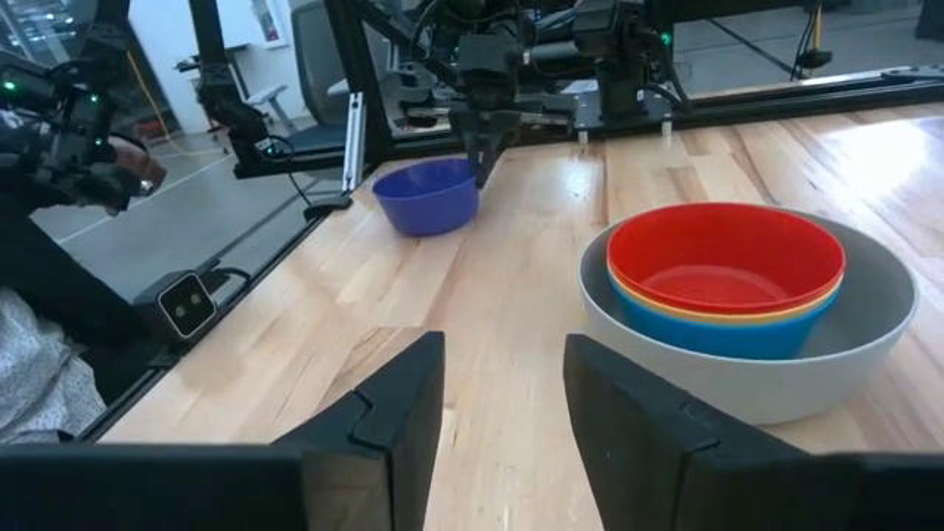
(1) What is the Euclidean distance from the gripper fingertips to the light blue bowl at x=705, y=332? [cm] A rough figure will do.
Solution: 16
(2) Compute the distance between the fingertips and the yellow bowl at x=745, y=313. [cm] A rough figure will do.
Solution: 16
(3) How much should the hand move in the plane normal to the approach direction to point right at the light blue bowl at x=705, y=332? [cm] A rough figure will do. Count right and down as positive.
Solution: (10, 5)
